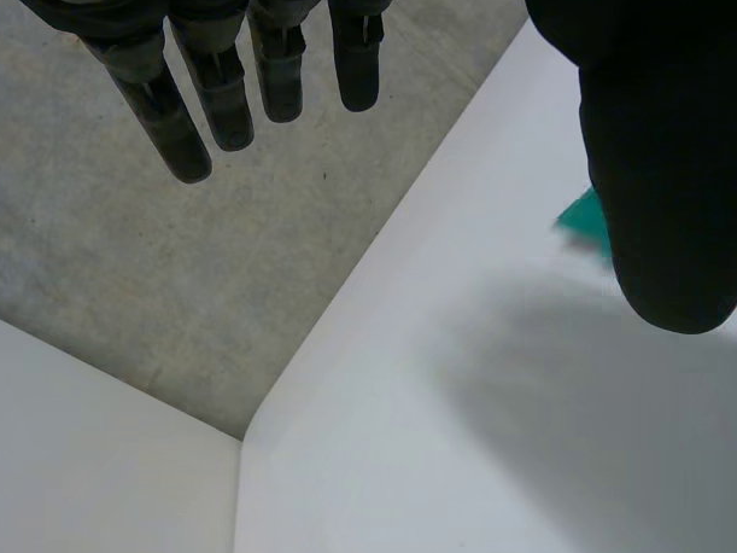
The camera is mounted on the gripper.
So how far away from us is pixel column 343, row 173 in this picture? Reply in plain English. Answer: 0.608 meters from the camera.
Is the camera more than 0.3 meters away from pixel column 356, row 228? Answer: Yes.
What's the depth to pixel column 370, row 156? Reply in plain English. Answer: Looks like 0.610 meters.
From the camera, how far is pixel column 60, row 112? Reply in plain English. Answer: It's about 0.528 meters away.
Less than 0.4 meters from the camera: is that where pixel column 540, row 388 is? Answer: Yes.
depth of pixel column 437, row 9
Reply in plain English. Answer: The depth is 0.589 meters.
